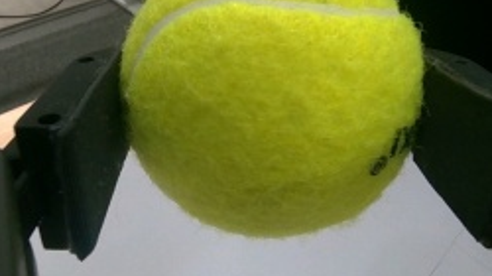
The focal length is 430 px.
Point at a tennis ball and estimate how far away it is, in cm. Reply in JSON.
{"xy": [272, 48], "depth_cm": 8.0}
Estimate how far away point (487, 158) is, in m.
0.083
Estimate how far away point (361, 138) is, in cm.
8.7
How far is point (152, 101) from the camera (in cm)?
9.1
